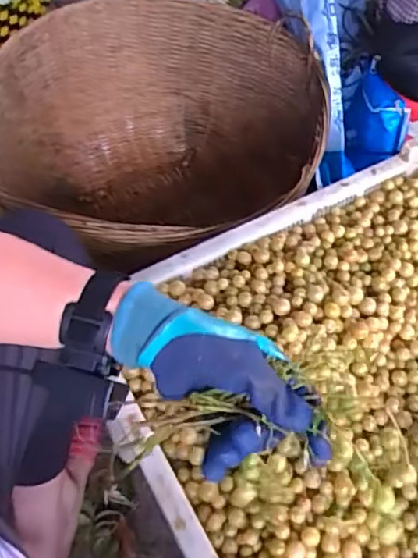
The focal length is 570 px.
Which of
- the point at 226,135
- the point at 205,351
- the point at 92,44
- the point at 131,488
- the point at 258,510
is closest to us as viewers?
the point at 205,351

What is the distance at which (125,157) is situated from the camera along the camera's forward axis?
3.961 ft

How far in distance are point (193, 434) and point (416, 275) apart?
13.17 inches

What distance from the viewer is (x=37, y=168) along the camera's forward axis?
1097mm

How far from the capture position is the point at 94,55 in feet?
3.556

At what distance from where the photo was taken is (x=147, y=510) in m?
0.875

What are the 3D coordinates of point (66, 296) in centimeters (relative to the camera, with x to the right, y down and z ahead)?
(-10.2, 1.1, 42.3)

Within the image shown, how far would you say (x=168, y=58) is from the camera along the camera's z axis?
3.717ft

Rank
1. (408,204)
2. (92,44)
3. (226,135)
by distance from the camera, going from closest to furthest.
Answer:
(408,204) < (92,44) < (226,135)

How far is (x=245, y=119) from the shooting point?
117.4cm

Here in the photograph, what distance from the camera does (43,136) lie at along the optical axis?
1.088m

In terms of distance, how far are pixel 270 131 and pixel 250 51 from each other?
0.164 m

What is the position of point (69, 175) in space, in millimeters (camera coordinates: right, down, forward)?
(-278, -208, 1152)

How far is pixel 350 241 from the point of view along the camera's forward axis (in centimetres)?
72.7

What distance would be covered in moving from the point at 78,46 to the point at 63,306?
2.585 feet

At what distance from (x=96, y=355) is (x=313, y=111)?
73.2 centimetres

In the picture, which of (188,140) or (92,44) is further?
(188,140)

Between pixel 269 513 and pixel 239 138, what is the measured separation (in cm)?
82.8

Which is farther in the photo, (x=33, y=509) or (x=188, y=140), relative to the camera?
(x=188, y=140)

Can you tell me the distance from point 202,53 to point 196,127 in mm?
176

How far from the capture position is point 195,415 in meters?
0.432

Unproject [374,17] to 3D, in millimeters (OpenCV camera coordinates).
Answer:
(315, -498, 1032)

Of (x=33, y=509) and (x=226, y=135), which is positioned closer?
(x=33, y=509)
